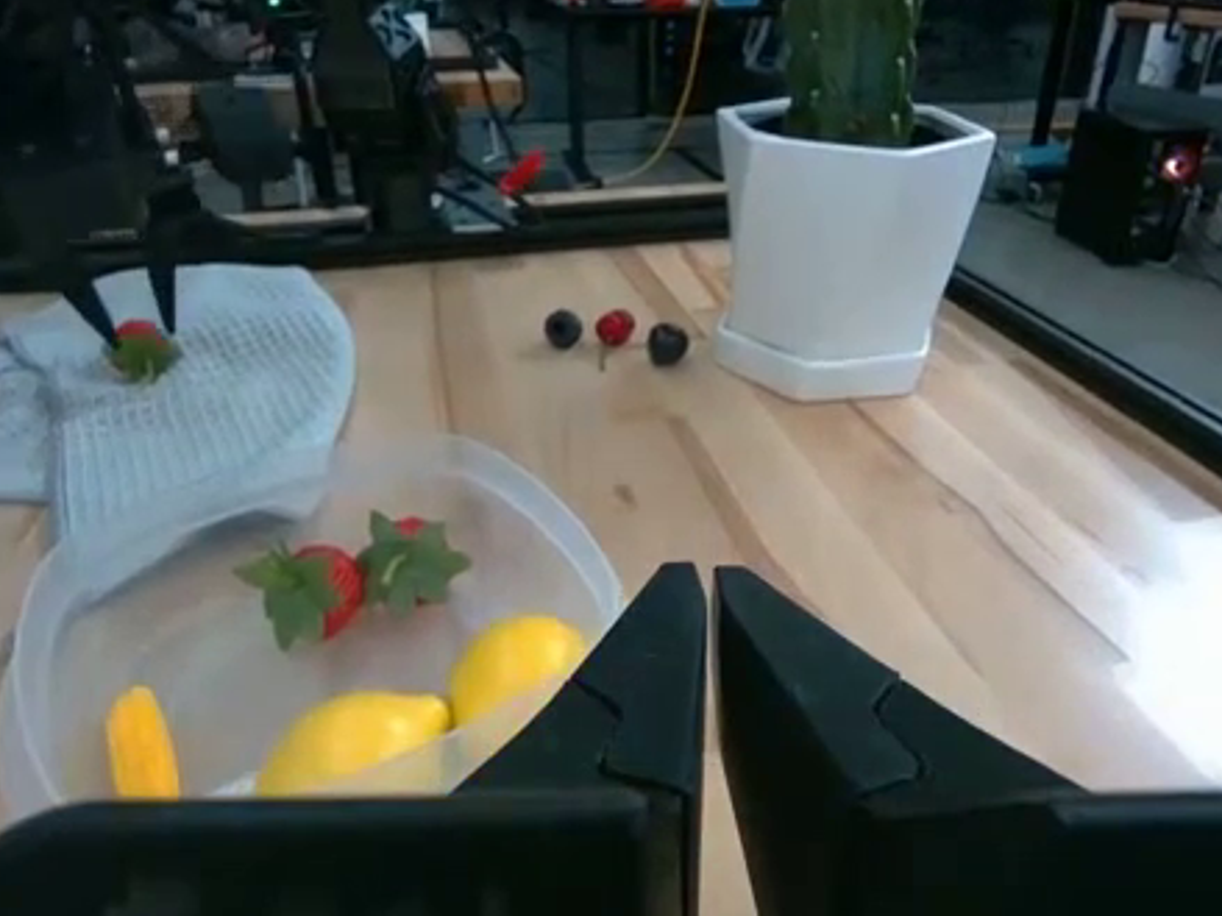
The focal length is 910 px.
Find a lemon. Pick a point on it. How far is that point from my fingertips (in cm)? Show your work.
Where the fingertips would meet: pixel (728, 599), depth ≈ 10.9 cm
Lemon: pixel (363, 728), depth ≈ 22.0 cm
Forward = object depth − fingertip depth = 22.0 − 10.9 = 11.1 cm
Right of the fingertips ≈ -7.8 cm
Down from the fingertips ≈ 5.1 cm
Total distance = √(forward² + right² + down²) = √(11.1² + (-7.8)² + 5.1²) = 14.5 cm
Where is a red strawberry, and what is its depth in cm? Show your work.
Location: (307, 580)
Edges: (266, 613), (355, 560)
Apparent span = √((355 − 266)² + (613 − 560)²) = 104 px
Actual span ≈ 3.3 cm
Depth = focal length × actual span ÷ apparent span = 910 × 3.3 ÷ 104 = 28.9 cm
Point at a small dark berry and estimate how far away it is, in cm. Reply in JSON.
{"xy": [666, 341], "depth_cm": 50.8}
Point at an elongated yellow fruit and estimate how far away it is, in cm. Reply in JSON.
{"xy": [140, 753], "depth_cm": 25.3}
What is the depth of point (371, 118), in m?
0.640
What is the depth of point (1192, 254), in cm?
310.2
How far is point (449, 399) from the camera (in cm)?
48.2
